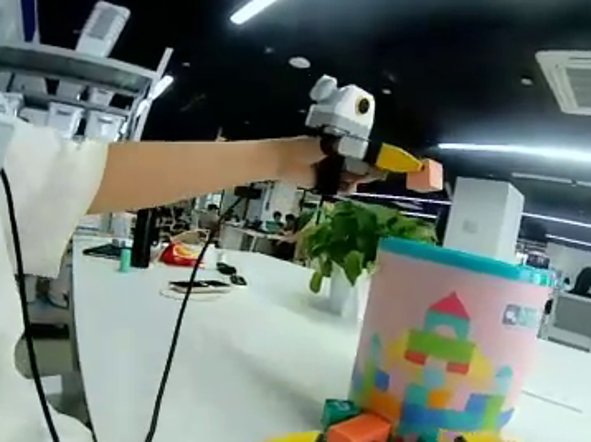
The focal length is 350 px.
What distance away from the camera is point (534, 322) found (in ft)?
0.859

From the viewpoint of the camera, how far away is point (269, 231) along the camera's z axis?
6.526 meters

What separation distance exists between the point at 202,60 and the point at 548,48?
363.9 centimetres

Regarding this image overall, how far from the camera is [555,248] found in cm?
453.6

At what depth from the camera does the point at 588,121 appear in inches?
94.40

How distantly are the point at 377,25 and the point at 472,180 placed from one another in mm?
3889

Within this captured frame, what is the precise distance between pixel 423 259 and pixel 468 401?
14.1cm

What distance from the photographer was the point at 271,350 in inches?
20.55

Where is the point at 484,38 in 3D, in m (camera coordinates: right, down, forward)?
(1.349, -1.521, 2.163)

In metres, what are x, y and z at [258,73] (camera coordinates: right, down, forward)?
(-0.530, -1.817, 3.990)

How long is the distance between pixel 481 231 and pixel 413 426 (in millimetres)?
5691

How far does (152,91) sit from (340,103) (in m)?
2.166

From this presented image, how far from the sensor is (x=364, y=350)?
13.32 inches

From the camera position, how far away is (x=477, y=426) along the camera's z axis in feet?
0.820

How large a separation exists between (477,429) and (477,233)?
5686 mm

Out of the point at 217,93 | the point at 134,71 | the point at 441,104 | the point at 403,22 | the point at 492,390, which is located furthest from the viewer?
the point at 217,93

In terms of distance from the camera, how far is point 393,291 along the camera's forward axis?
31.1 centimetres

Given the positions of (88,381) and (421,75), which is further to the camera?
(421,75)

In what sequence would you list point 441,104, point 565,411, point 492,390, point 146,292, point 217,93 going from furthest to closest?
point 217,93, point 441,104, point 146,292, point 565,411, point 492,390

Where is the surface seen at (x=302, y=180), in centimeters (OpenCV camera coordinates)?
(0.9, -5.4, 46.0)

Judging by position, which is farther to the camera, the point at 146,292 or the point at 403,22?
the point at 403,22

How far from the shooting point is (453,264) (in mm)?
272

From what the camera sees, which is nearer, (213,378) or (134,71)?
(213,378)
